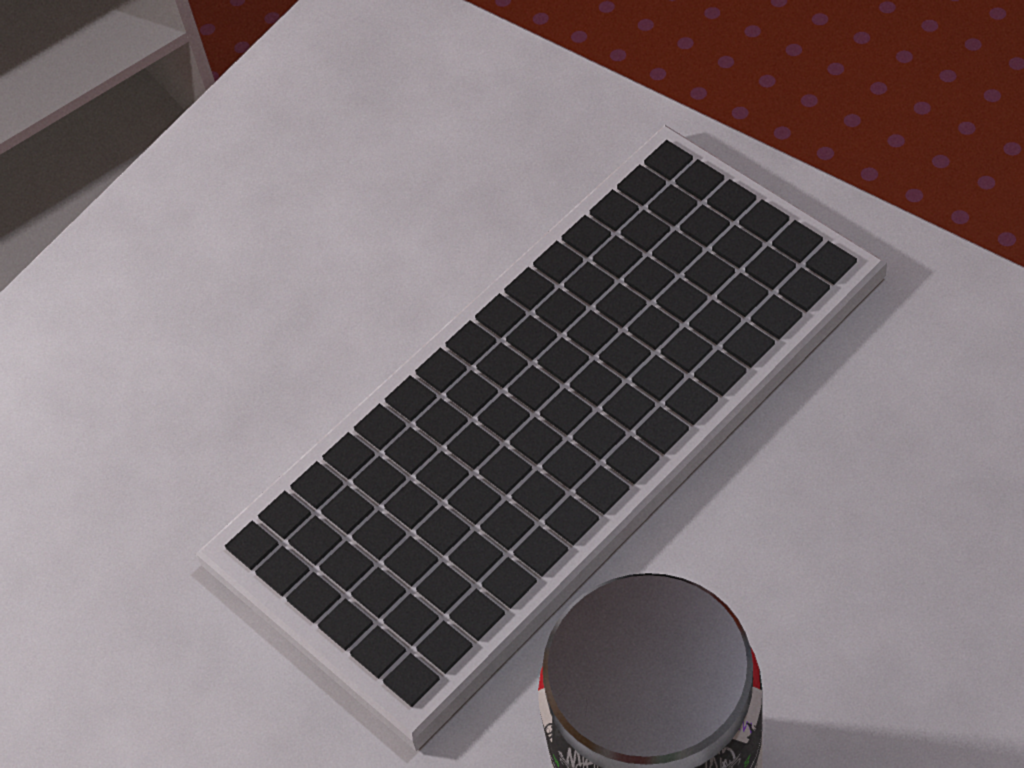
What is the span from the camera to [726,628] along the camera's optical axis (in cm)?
68.4

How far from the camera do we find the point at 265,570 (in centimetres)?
83.4

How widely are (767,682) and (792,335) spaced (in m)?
0.159

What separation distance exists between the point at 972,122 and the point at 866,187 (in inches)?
5.23

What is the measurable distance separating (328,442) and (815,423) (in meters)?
0.210

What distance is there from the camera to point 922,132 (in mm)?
1991

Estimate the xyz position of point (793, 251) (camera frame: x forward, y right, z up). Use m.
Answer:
(0.896, 0.125, 0.059)

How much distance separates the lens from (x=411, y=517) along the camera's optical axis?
2.757 feet

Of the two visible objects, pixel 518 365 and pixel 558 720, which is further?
pixel 518 365

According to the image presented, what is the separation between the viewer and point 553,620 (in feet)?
2.710

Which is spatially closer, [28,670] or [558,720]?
[558,720]

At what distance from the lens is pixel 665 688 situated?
674mm

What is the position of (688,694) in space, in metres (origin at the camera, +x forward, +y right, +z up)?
(0.672, 0.059, -0.104)

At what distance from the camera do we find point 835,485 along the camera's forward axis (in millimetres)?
848

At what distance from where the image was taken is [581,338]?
88.2 centimetres

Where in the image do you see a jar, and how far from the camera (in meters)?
(650, 680), 0.676 meters

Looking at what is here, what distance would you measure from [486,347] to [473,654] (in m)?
0.147

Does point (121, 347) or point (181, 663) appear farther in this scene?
point (121, 347)
